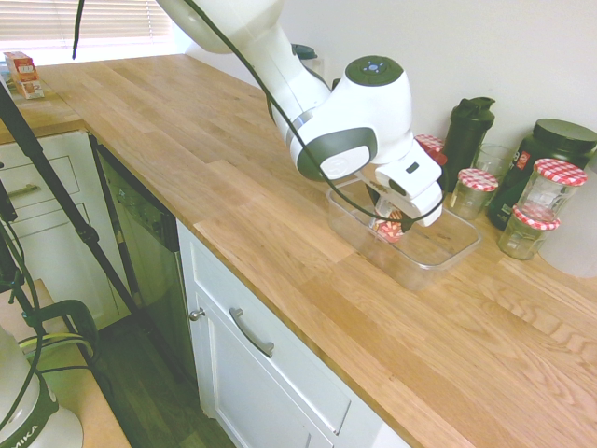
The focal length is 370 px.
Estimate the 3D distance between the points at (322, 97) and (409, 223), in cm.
29.4
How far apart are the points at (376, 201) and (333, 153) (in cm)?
27.9
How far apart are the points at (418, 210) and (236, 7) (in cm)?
37.4
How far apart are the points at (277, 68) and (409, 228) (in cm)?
37.7
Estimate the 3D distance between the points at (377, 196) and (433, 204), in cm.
15.7
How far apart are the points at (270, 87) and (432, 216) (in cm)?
30.6
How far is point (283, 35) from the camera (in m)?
0.452
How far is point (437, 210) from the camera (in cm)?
56.4
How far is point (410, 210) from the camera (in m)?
0.583
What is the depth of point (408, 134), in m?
0.504
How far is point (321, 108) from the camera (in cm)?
46.4
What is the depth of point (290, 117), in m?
0.495
